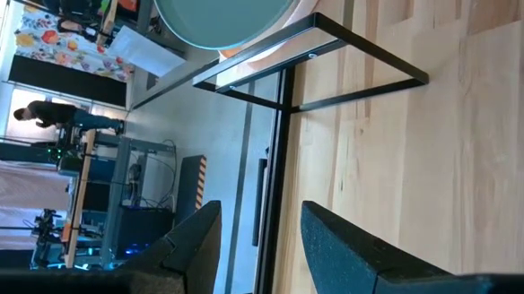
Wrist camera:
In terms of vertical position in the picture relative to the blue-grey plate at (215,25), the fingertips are further down.
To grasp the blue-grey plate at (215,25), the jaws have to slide left.
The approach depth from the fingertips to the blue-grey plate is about 0.233 m.
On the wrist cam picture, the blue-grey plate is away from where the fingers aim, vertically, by 0.088 m up.
